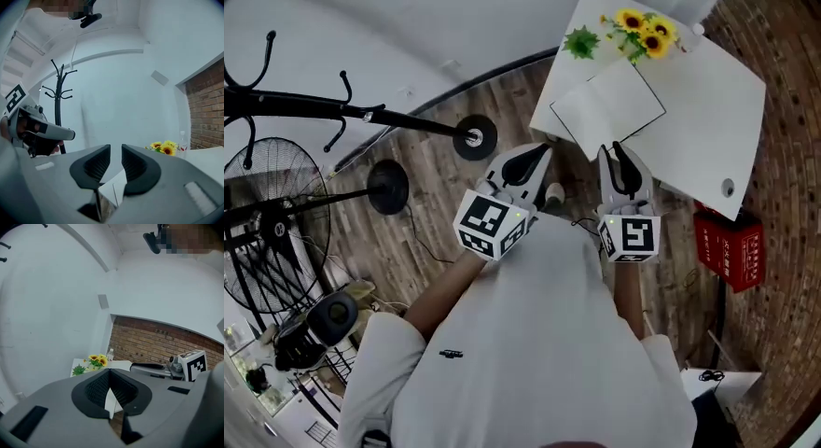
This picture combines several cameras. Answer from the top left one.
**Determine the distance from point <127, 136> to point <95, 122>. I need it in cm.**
45.5 centimetres

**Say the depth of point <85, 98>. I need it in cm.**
91.2 centimetres

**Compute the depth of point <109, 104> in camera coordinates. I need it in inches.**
33.4 inches

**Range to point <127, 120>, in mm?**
797 millimetres

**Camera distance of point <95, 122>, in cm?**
86.1 centimetres

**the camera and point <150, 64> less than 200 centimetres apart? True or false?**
true

